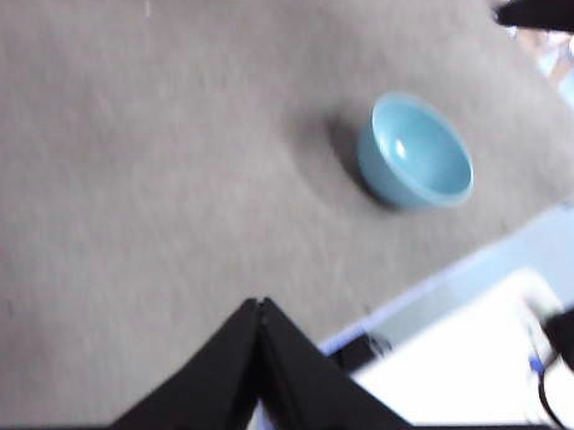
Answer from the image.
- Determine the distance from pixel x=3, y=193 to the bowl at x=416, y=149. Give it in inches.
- It's about 15.6in.
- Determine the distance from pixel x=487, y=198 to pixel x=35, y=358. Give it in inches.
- It's about 19.9in.
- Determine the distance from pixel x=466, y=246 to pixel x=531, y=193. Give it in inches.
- It's about 6.8in.
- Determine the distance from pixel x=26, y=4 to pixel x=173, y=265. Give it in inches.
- It's about 9.6in.
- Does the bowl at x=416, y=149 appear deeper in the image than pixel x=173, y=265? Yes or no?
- yes
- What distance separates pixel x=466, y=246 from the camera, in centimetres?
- I'd say 58.4cm.
